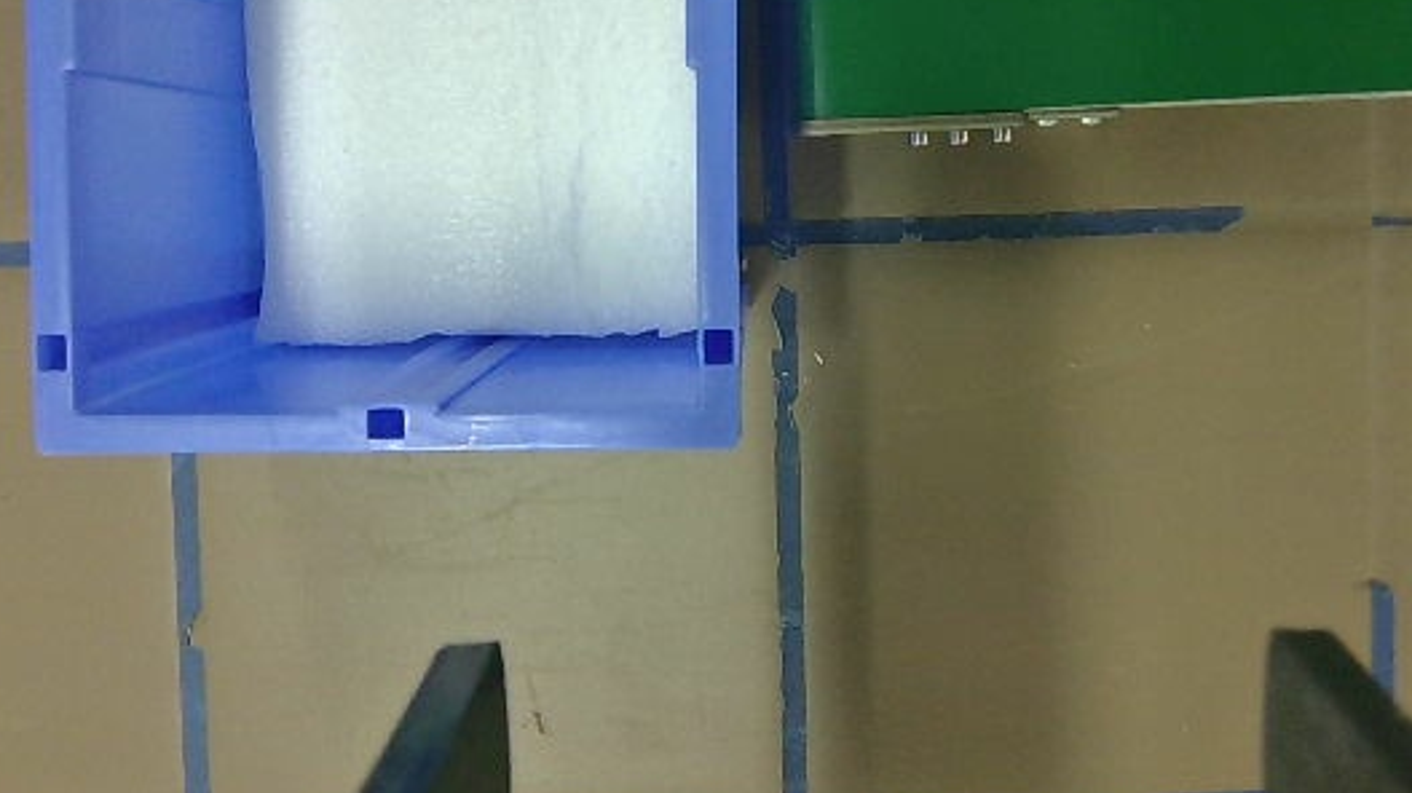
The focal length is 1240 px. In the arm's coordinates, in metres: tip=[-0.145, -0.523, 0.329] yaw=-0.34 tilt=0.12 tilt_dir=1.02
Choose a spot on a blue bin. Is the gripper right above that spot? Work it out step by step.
Blue bin: at (148, 363)
Spot straight below the gripper: (797, 370)
Gap right in the image ~ -0.209 m
Gap up in the image ~ 0.017 m
Image right, in the arm's axes = (cos(yaw), sin(yaw)) = (cos(-0.34), sin(-0.34)) = (0.943, -0.333)
Image up, in the arm's axes = (-sin(yaw), cos(yaw)) = (0.333, 0.943)
Move = gap right * image right + gap up * image up = -0.209 * (0.943, -0.333) + 0.017 * (0.333, 0.943) = (-0.191, 0.086) m
Target = tip + move = (-0.145, -0.523) + (-0.191, 0.086) = (-0.336, -0.437) m
Distance to move = sqrt((-0.191)**2 + 0.086**2) = 0.209 m
Lined up (within 0.02 m)? 0.209 >= 0.02, so no
